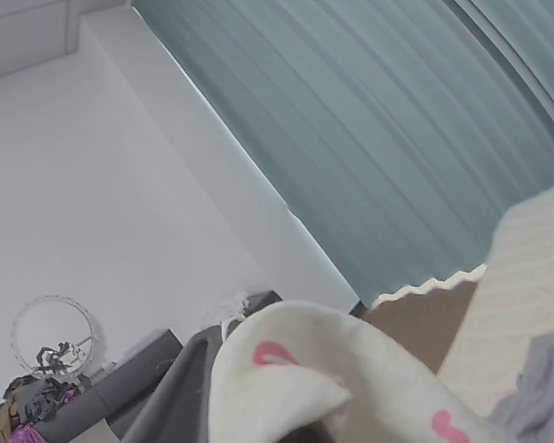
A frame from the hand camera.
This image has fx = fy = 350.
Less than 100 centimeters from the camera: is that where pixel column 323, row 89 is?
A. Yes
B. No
B
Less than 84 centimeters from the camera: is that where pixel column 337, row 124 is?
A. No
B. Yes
A
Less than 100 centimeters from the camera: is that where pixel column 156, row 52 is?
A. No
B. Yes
A
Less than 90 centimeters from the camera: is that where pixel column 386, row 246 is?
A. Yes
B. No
B
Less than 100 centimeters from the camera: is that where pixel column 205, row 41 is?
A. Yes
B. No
B
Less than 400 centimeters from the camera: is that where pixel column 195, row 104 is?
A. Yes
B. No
A
